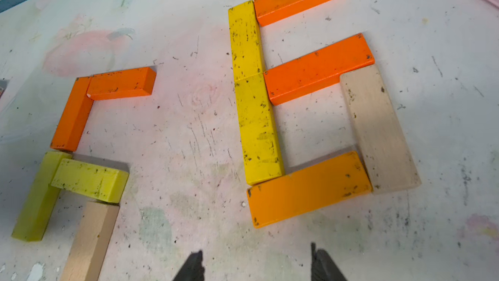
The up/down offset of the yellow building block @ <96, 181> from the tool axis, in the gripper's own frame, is 0.081 m down.
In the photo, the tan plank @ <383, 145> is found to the right of the gripper.
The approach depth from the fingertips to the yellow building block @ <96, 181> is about 0.137 m.
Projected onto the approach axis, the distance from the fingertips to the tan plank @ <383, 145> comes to 0.087 m.
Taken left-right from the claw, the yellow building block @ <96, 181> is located 0.157 m to the left.
